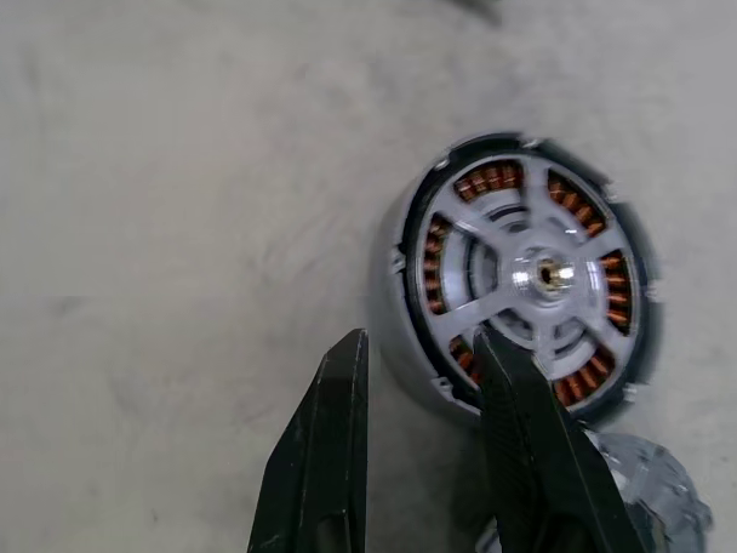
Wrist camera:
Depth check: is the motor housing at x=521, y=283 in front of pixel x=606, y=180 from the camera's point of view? Yes.
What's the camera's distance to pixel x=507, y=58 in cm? 19.0
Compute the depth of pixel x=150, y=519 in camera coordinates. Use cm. 10.9
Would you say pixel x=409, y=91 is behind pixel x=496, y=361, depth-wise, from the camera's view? Yes.
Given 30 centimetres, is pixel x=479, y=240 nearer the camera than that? Yes.
